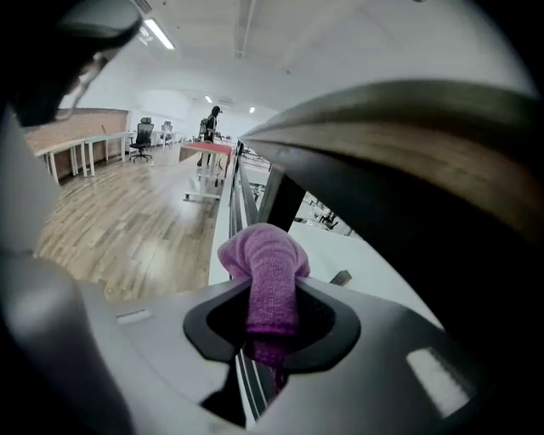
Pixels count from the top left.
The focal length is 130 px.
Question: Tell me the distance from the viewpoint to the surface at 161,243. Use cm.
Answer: 92.5 centimeters.

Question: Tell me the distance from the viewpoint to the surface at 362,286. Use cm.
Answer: 124.5 centimeters.

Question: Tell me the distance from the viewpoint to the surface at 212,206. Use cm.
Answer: 171.5 centimeters.

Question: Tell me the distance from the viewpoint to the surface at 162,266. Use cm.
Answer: 76.6 centimeters.

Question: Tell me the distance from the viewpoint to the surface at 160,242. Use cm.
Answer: 92.2 centimeters.

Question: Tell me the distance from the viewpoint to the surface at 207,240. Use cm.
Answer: 115.4 centimeters.

